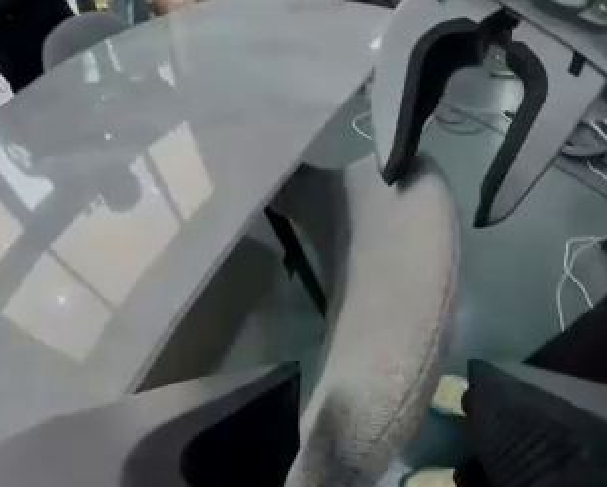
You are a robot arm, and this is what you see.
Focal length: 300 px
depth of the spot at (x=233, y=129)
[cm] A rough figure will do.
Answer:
30 centimetres
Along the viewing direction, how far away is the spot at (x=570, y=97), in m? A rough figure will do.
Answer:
0.09 metres
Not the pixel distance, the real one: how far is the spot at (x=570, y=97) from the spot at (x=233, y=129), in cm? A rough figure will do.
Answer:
29 centimetres
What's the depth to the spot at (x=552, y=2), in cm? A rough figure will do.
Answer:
8 centimetres
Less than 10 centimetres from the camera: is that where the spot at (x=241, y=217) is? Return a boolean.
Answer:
false
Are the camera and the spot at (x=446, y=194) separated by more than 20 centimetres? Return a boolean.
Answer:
false
